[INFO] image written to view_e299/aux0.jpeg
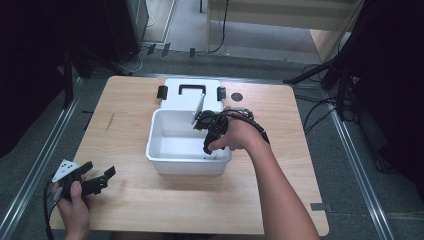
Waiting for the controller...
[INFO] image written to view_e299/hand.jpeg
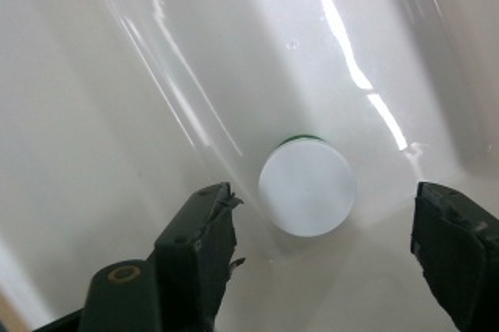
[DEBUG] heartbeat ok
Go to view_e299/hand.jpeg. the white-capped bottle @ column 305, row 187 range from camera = 5.4 inches
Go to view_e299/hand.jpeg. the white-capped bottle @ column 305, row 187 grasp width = 1.6 inches
